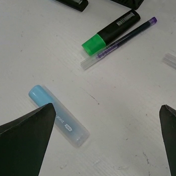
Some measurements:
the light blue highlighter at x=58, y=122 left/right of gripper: Left.
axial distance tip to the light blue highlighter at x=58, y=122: 6.6cm.
